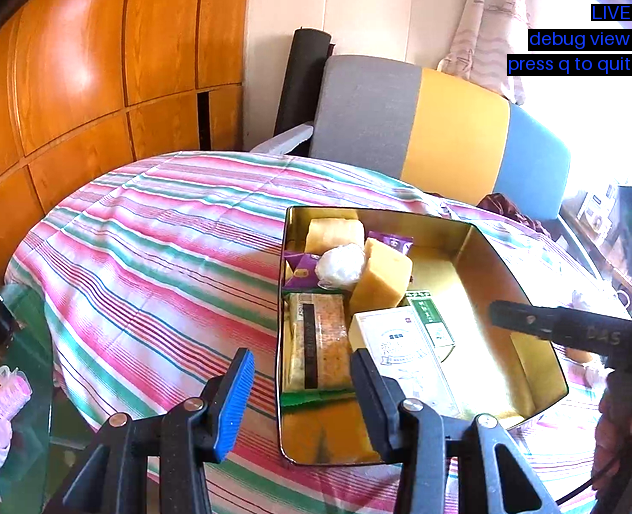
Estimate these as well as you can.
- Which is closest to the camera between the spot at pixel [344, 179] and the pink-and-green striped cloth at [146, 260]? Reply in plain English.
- Weighing the spot at pixel [344, 179] against the pink-and-green striped cloth at [146, 260] for camera distance, the nearer is the pink-and-green striped cloth at [146, 260].
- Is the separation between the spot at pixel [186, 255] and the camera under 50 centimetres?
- yes
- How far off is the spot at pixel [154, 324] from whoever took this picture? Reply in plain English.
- The spot at pixel [154, 324] is at a depth of 22.1 centimetres.
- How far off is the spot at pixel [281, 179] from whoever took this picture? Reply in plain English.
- The spot at pixel [281, 179] sits 49.1 centimetres from the camera.
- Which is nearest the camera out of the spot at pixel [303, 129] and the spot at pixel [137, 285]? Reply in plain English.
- The spot at pixel [303, 129] and the spot at pixel [137, 285] differ in depth, and the closer of them is the spot at pixel [137, 285].
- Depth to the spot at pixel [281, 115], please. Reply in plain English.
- The distance from the camera to the spot at pixel [281, 115] is 105.2 centimetres.
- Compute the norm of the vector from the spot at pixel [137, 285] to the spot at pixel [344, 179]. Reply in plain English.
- The actual distance between the spot at pixel [137, 285] and the spot at pixel [344, 179] is close to 40.9 centimetres.
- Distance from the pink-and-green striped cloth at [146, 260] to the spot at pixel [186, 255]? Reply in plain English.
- In the real scene, the spot at pixel [186, 255] and the pink-and-green striped cloth at [146, 260] are separated by 5.8 centimetres, point to point.
